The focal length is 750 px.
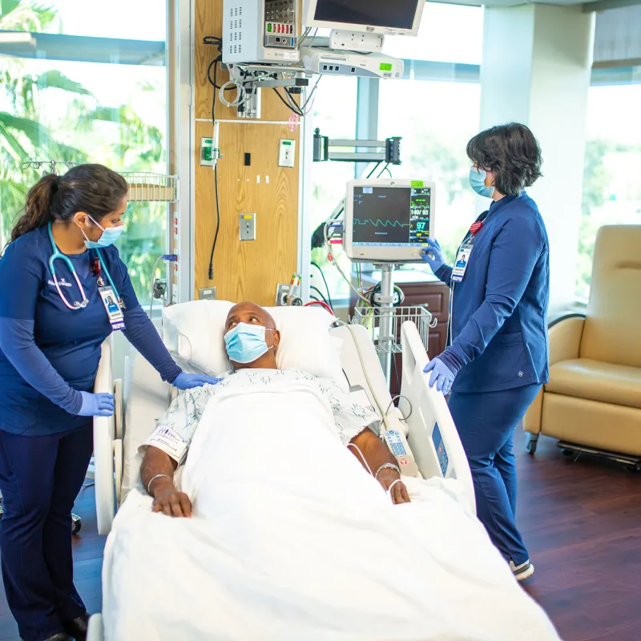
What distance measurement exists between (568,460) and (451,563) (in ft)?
7.53

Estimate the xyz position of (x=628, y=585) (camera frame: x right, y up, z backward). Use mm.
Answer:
(1063, -914, -2574)

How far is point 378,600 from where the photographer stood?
1.46 m

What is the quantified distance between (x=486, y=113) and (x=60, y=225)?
3.41 metres

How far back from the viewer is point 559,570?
2.65 meters

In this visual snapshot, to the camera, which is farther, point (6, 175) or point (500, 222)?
point (6, 175)

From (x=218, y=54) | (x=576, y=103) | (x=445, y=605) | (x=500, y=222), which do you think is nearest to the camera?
(x=445, y=605)

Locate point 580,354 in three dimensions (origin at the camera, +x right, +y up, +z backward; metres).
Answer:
(1.39, -0.18, -3.98)

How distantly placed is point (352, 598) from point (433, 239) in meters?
1.78

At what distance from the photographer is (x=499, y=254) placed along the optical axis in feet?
7.59

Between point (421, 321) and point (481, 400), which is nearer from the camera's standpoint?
point (481, 400)

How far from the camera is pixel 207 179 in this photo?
3137 mm

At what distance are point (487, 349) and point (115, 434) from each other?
1216 mm

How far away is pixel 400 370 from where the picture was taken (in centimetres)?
422

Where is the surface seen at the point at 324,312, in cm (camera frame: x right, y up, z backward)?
(2, 3, -281)

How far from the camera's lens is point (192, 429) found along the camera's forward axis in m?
2.14

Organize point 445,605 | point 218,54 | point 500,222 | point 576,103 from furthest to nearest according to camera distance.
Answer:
point 576,103
point 218,54
point 500,222
point 445,605

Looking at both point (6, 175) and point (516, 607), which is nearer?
point (516, 607)

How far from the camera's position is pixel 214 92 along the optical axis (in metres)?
3.08

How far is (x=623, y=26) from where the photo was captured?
4336 millimetres

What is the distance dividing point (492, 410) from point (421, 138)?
107 inches

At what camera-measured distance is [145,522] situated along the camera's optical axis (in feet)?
5.54

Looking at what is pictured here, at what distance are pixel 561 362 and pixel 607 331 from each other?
0.31m
